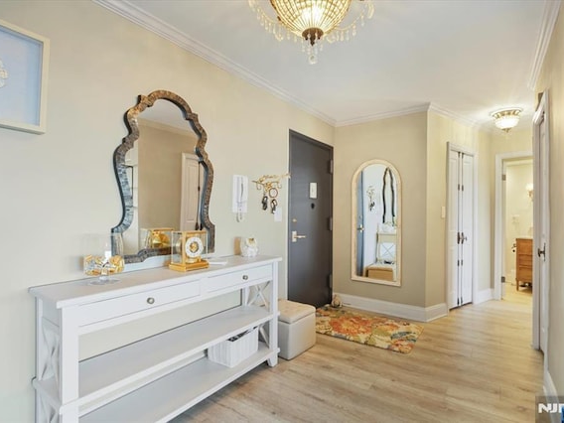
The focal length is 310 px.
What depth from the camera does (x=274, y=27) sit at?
2.16 m

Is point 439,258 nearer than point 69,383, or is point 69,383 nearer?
point 69,383

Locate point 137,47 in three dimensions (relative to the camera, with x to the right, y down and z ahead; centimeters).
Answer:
(-95, -108, 202)

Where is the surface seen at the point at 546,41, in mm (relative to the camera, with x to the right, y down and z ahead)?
(1917, -1234, 2235)

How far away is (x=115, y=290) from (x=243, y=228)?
4.81ft

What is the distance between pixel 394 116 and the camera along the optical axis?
13.0 ft

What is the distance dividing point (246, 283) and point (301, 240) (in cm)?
155

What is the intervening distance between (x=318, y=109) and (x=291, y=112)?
51 centimetres

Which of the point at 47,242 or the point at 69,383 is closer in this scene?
the point at 69,383

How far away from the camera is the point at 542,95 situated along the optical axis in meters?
2.42

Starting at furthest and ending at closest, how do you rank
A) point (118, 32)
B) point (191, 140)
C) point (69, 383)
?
point (191, 140) → point (118, 32) → point (69, 383)

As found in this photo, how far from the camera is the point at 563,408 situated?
5.26 feet

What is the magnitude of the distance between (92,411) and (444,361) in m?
2.63

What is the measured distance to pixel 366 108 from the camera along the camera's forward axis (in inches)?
151

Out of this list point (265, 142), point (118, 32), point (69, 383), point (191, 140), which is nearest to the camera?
point (69, 383)

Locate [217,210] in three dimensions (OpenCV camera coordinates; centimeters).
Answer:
(-54, -1, 261)

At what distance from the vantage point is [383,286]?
4.00 m

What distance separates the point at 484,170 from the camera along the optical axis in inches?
185

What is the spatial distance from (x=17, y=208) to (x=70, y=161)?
13.5 inches

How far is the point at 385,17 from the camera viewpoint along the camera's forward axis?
6.72 feet

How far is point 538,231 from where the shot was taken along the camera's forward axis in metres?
2.93

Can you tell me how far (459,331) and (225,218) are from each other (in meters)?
2.82

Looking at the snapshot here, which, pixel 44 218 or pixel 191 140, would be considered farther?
pixel 191 140
